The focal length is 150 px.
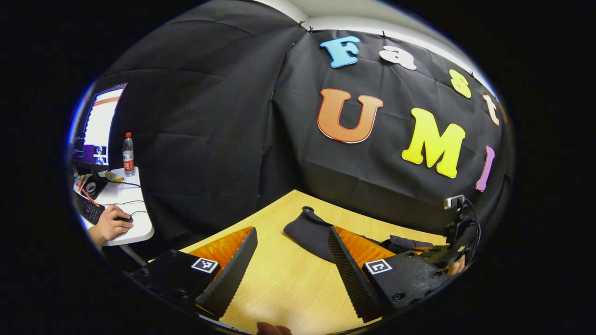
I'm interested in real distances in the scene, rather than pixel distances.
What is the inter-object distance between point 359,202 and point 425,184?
14.65 inches

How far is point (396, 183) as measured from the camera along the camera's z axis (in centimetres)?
60.4

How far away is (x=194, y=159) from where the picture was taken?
61.1 cm

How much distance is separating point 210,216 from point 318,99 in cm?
102.6

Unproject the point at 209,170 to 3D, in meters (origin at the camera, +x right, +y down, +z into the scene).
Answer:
(-0.462, 0.000, 0.689)

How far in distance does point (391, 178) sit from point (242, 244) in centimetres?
71.5

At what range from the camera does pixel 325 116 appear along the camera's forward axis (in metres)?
0.741

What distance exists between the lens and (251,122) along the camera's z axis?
30.39 inches

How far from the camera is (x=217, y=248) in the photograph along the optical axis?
89mm

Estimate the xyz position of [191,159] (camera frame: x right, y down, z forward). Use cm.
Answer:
(-52.2, -5.8, 60.2)

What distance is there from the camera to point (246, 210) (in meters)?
0.955

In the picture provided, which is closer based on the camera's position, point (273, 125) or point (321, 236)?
point (321, 236)

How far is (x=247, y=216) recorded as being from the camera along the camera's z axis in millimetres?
974

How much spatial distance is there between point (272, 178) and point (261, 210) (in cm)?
43.2

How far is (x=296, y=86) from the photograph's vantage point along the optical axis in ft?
2.471

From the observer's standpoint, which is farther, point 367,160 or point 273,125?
point 273,125

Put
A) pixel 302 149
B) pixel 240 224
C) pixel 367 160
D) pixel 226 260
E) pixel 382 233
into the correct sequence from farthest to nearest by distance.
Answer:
pixel 302 149 → pixel 367 160 → pixel 382 233 → pixel 240 224 → pixel 226 260

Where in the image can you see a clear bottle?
(128, 155)
